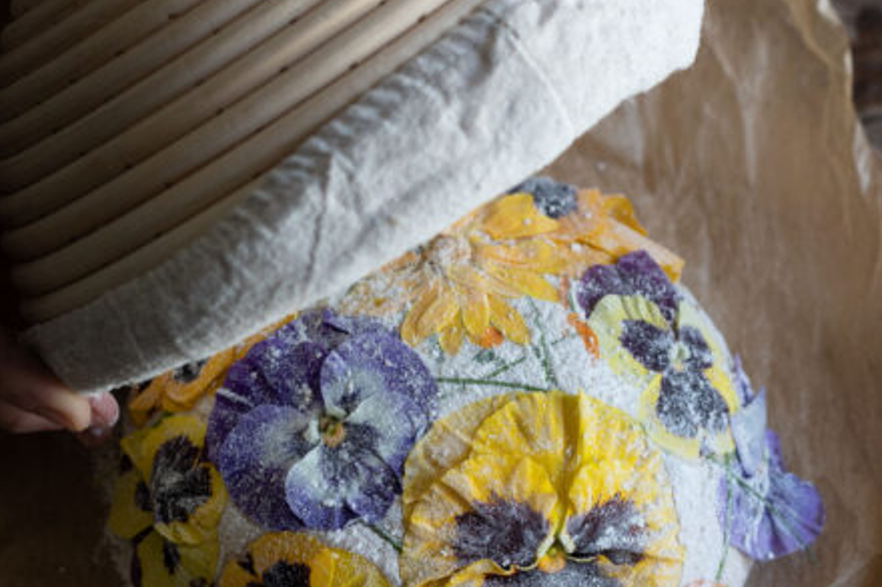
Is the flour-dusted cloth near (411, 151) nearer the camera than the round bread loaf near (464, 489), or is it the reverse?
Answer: The flour-dusted cloth.
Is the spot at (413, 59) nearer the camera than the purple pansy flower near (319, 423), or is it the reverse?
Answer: The spot at (413, 59).
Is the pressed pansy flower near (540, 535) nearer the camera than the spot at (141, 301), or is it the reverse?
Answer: The spot at (141, 301).
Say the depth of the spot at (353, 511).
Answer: 60.0 centimeters.
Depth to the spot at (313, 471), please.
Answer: 60.4 centimeters.
